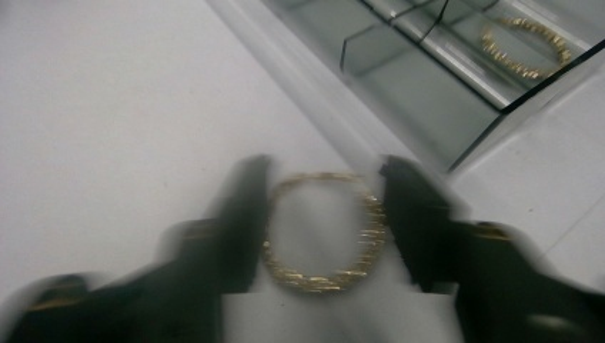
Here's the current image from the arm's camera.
Q: Calculate the distance from the surface at (512, 30) to the white counter at (107, 107).
A: about 200 millimetres
Q: Estimate how far from the lens the white counter at (107, 107) is.
A: about 134 millimetres
Q: Compare the surface at (512, 30) with the surface at (537, 272): which one is closer to the camera?
A: the surface at (537, 272)
Q: Estimate, in the real 3D scene, the distance from the surface at (537, 272) to the surface at (258, 82).
A: about 123 millimetres
Q: distance from camera to the surface at (224, 226)?
A: about 70 millimetres
Q: Roughly how far is the surface at (291, 89) from the surface at (224, 226) in the actual scene?
A: about 88 millimetres
Q: distance the surface at (190, 217) and the surface at (277, 83)
A: about 71 millimetres
Q: From the camera, how far is the surface at (291, 89)?
A: about 141 millimetres
